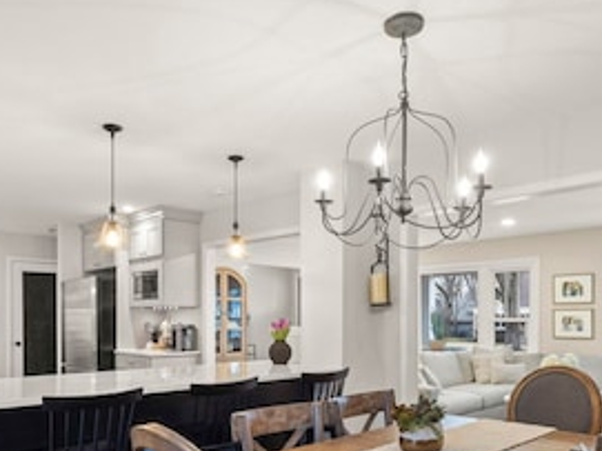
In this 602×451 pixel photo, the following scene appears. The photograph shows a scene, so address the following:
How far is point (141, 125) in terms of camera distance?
368cm

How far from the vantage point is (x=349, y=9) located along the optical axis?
2.39 m

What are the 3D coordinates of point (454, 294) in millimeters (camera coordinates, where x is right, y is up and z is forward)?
(2196, -1039, 8507)

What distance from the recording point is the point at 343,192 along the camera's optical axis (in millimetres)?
4424

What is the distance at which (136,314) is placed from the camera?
6.34m

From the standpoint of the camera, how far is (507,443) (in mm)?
2237

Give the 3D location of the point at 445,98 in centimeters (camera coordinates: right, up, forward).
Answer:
(77, 64, 333)

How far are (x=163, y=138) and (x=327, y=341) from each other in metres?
1.82

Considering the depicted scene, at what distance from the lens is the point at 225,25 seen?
250cm

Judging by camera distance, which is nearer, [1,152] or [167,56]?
[167,56]

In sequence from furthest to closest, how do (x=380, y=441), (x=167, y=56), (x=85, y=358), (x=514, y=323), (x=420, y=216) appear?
(x=514, y=323)
(x=85, y=358)
(x=420, y=216)
(x=167, y=56)
(x=380, y=441)

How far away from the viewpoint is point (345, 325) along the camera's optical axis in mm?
4282

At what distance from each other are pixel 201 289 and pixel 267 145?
242 cm

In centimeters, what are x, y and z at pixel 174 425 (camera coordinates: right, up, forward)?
(-72, -114, 321)

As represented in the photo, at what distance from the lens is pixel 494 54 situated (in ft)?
9.19

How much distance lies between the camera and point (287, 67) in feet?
9.51

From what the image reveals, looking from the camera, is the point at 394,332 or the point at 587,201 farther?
the point at 587,201

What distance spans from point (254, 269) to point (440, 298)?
3.17m

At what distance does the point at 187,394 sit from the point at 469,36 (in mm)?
2286

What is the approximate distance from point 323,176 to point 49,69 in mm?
1406

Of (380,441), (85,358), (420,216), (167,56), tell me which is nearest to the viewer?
(380,441)

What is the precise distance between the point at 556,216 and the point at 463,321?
2369mm

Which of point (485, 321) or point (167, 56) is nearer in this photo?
point (167, 56)
